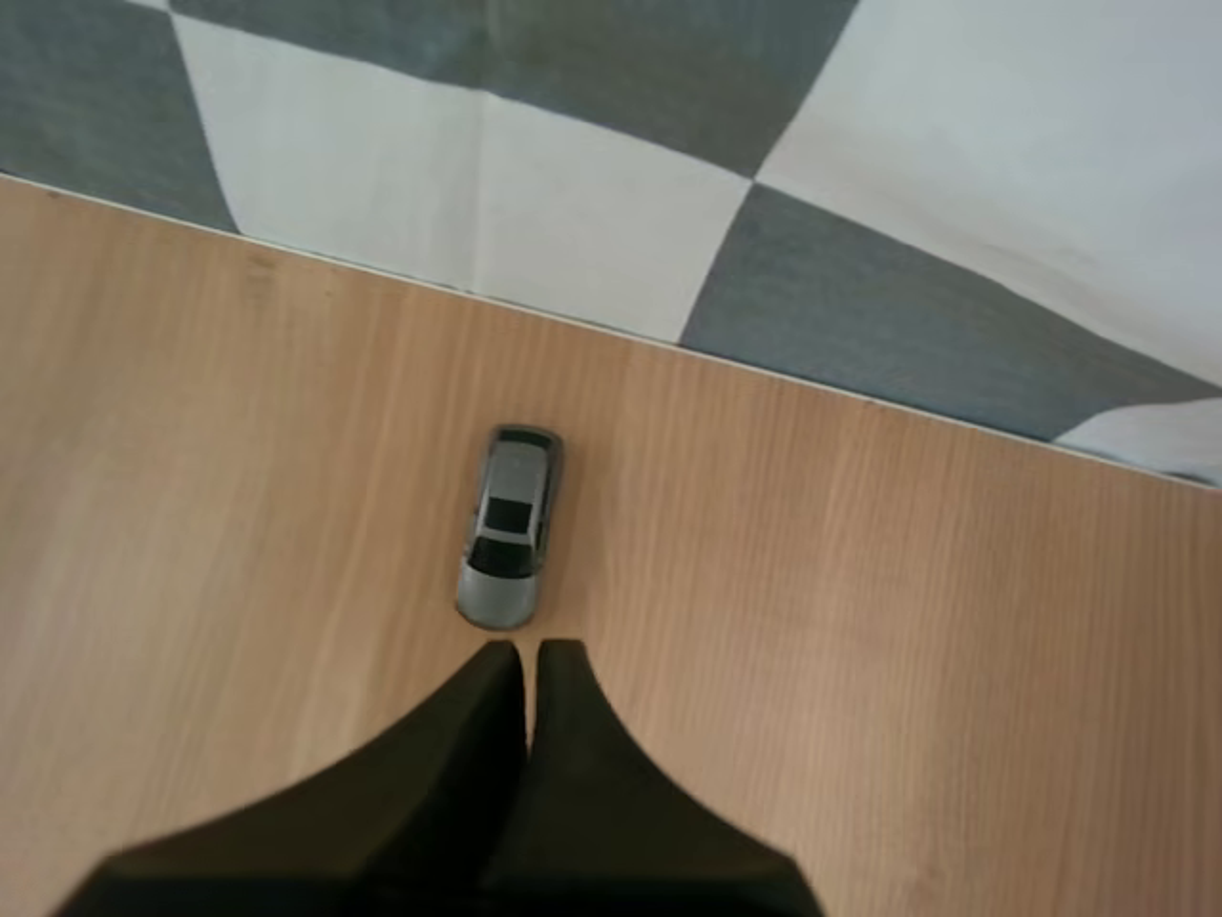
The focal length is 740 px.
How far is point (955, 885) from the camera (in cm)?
26.1
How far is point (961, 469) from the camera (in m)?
0.283
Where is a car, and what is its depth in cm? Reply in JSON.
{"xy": [520, 472], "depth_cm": 23.5}
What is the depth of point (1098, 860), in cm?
27.0
